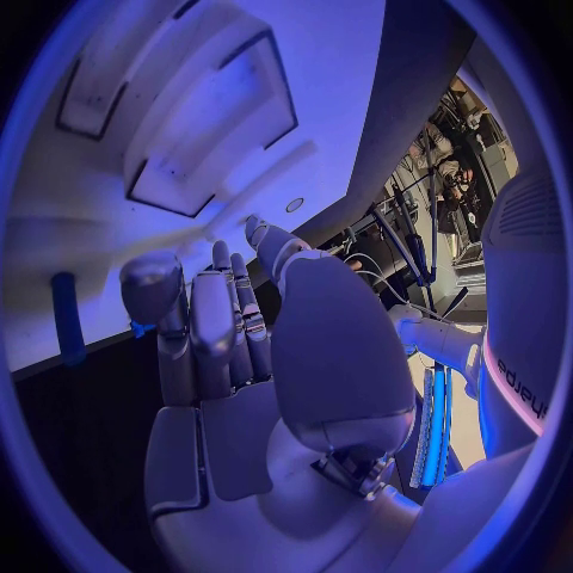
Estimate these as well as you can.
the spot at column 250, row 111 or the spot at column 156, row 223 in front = the spot at column 250, row 111
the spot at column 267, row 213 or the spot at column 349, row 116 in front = the spot at column 349, row 116
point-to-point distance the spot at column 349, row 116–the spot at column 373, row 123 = 5 centimetres
